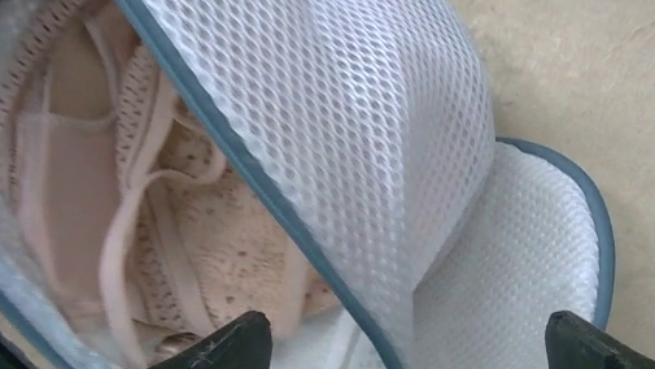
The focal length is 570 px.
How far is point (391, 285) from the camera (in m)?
0.146
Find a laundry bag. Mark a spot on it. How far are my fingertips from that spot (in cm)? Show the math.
Where the fingertips would meet: pixel (407, 322), depth ≈ 15.0 cm
Laundry bag: pixel (291, 65), depth ≈ 14.7 cm
Forward = object depth - fingertip depth = 14.7 - 15.0 = -0.3 cm
Right of the fingertips ≈ -3.0 cm
Down from the fingertips ≈ -6.7 cm
Straight-line distance = √(forward² + right² + down²) = √((-0.3)² + (-3.0)² + (-6.7)²) = 7.3 cm
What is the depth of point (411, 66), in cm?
16.8
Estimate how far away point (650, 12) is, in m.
0.237
